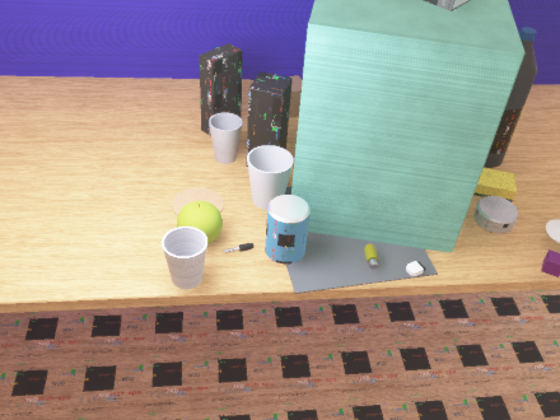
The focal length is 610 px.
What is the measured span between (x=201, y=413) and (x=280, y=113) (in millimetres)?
889

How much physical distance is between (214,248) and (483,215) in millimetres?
534

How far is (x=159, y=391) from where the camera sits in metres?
1.689

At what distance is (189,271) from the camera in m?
1.007

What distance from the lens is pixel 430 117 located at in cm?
96.7

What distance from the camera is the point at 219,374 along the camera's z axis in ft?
5.706

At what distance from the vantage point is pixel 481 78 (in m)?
0.911

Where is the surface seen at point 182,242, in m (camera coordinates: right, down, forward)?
(-0.166, 0.056, 1.046)

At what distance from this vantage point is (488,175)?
1.297m

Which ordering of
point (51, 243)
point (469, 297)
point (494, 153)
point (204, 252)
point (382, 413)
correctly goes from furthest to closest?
point (469, 297) → point (382, 413) → point (494, 153) → point (51, 243) → point (204, 252)

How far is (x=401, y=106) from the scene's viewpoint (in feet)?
3.157

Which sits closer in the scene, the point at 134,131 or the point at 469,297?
the point at 134,131

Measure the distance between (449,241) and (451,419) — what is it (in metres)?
0.775

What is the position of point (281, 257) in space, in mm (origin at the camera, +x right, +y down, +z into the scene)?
(3, 85, 1083)

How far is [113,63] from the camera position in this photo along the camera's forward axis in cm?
152.5

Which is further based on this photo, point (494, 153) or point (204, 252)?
point (494, 153)

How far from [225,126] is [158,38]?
13.60 inches
